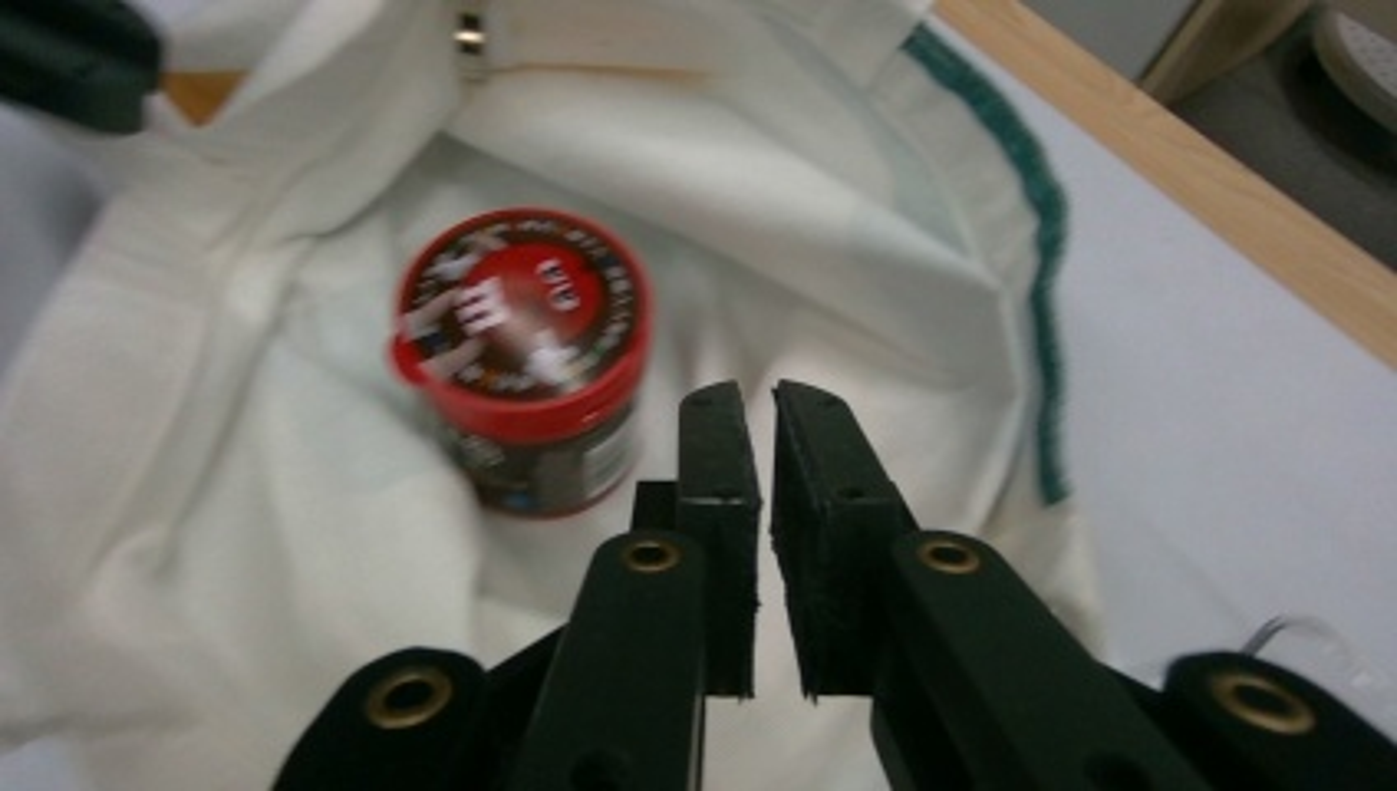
Input: I'm wondering whether the round red candy tin is less wide than 3 centimetres. True or false?
Output: False.
Input: What is the longest measurement of the round red candy tin?
Output: About 8.8 centimetres.
Input: Find the distance between the round red candy tin and the camera.
Output: About 17.2 centimetres.
